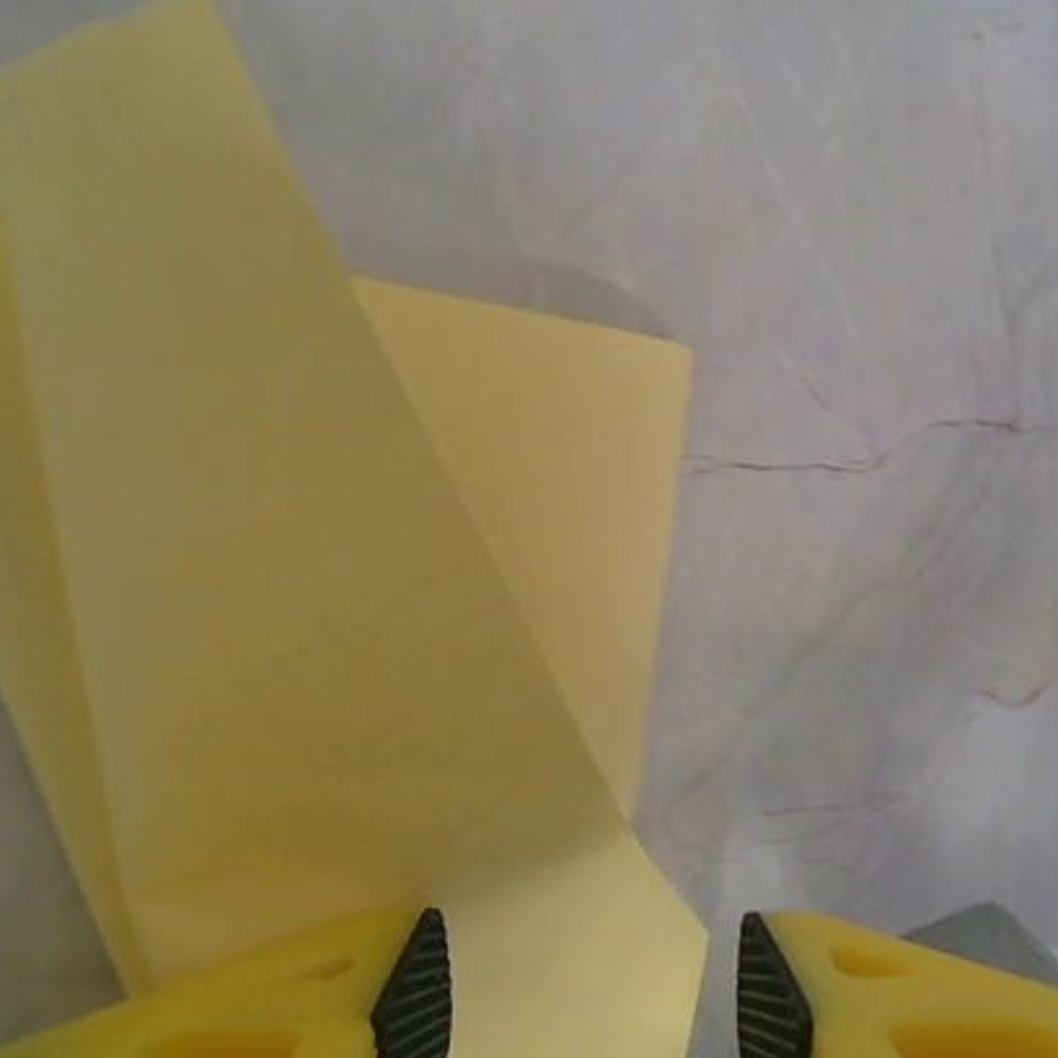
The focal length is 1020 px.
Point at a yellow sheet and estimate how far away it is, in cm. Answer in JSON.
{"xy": [324, 668], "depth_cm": 8.8}
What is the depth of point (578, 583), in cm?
10.7
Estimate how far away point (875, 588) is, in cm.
14.7
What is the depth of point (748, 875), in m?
0.14
